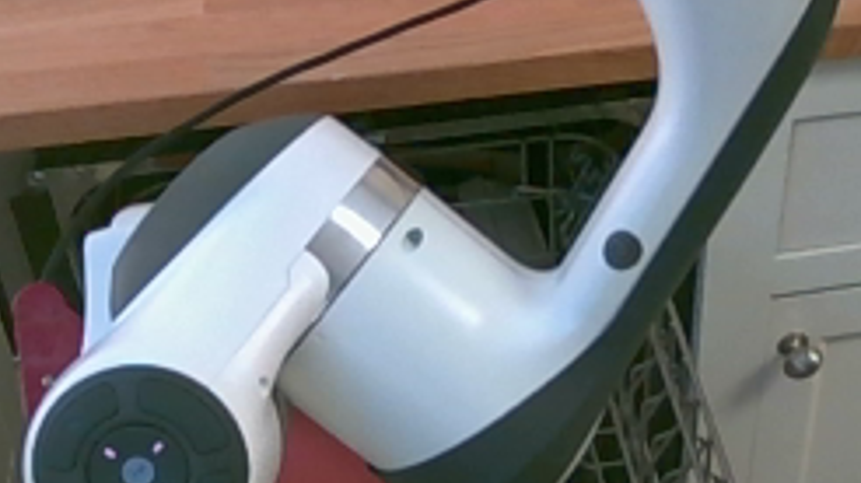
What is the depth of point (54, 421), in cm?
43.5
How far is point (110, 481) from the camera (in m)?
0.44
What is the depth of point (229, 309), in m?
0.46
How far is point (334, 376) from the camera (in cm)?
48.8
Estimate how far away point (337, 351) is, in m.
0.48
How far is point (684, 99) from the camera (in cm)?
44.5
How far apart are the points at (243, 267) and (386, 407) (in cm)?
7.2
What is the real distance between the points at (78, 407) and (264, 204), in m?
0.09
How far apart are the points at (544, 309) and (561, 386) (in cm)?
2.9
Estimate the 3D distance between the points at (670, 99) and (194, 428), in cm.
18.7
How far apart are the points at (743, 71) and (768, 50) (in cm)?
1.0
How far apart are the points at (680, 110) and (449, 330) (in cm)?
11.6
